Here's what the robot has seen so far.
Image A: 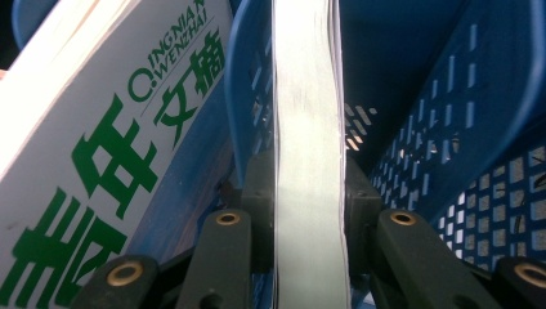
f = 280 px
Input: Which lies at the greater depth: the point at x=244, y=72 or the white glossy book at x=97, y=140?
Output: white glossy book at x=97, y=140
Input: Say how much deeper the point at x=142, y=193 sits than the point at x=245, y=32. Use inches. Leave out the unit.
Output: 2.2
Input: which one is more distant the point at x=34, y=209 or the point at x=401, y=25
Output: point at x=401, y=25
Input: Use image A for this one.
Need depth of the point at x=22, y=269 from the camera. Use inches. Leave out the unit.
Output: 3.7
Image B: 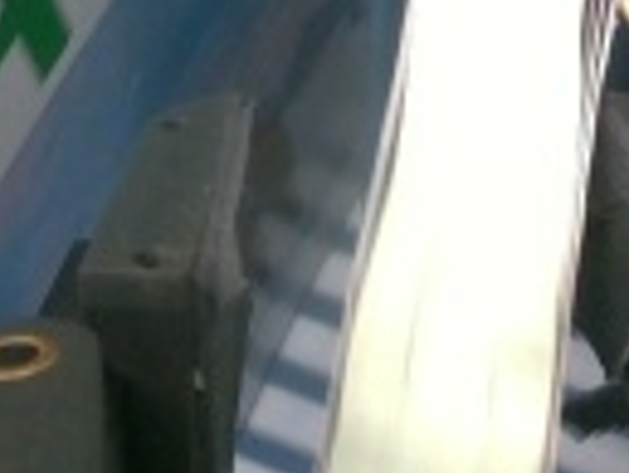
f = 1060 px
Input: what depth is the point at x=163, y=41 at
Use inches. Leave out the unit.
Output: 7.6
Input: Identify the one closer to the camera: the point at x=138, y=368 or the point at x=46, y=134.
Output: point at x=138, y=368
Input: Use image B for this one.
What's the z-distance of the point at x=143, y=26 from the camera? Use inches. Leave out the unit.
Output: 7.3
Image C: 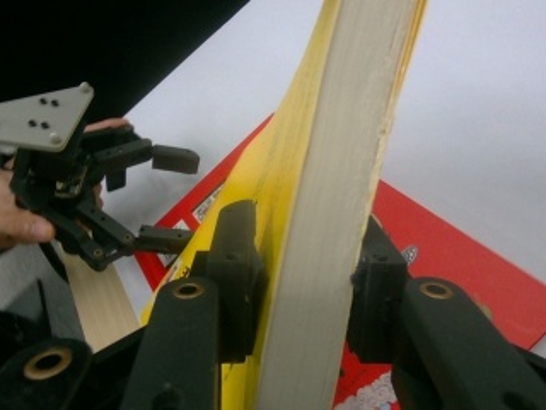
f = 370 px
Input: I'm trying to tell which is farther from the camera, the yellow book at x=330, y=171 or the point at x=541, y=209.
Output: point at x=541, y=209
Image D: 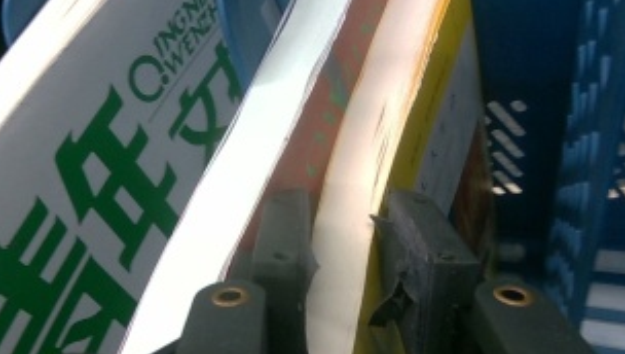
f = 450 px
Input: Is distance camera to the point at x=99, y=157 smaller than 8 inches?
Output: Yes.
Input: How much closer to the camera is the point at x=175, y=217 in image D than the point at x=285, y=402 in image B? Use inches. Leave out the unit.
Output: 6.7
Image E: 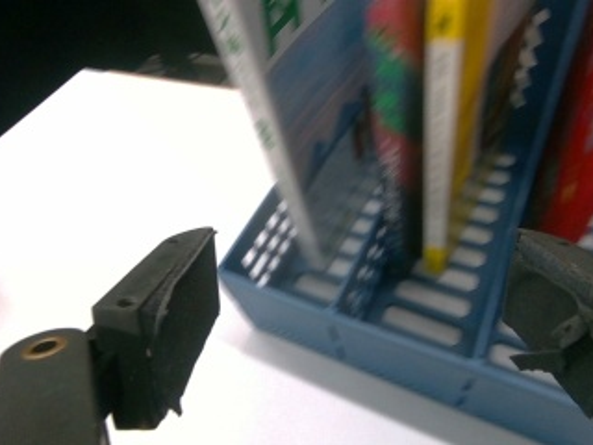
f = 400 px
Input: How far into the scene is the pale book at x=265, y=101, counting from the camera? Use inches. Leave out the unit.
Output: 8.4
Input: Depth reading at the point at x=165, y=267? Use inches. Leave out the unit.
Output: 3.1
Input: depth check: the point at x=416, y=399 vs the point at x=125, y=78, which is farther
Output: point at x=125, y=78
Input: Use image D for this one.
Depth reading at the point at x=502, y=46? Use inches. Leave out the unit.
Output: 7.7
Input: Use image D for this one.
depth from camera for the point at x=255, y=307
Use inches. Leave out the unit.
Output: 2.6
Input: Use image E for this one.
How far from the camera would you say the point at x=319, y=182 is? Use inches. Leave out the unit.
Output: 11.5
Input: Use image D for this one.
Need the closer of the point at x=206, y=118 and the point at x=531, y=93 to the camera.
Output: point at x=206, y=118
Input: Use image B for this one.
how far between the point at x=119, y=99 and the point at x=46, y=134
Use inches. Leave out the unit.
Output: 0.8
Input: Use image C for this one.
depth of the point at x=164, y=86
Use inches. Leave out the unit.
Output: 18.3
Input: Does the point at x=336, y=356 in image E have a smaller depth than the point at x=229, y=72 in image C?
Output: Yes.
